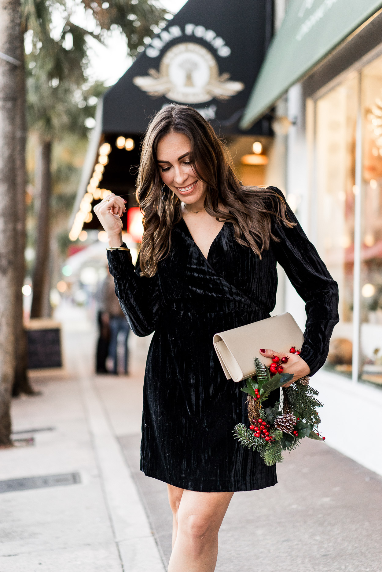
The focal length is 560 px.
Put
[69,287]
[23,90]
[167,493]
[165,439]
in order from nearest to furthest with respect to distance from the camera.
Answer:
[165,439], [167,493], [23,90], [69,287]

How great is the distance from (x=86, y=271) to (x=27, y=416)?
3507cm

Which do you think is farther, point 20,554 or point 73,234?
point 73,234

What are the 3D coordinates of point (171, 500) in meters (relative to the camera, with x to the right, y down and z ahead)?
(-0.07, 0.78, 2.02)

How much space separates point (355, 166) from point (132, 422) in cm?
353

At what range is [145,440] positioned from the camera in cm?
200

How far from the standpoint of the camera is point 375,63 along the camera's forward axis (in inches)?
178

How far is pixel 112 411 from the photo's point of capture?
6.64 meters

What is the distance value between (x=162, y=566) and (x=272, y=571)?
549 mm

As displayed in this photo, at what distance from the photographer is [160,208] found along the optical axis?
2010mm

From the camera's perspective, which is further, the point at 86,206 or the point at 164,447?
the point at 86,206

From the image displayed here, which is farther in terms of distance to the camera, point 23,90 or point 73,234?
point 73,234

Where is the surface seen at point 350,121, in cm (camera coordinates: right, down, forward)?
(154, -159, 538)

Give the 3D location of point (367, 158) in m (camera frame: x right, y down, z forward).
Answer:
(1.80, -1.30, 5.65)

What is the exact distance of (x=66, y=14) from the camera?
22.2ft

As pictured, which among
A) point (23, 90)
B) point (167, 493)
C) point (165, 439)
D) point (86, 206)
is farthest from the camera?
point (86, 206)

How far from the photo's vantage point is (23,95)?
25.5 feet

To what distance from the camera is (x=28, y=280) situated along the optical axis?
60.8 m

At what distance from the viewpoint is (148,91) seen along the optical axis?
5.90 meters

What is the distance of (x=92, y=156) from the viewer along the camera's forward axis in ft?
27.1

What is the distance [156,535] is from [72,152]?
15.1 m

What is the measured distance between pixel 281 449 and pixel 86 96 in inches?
475

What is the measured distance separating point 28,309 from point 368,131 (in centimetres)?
3097
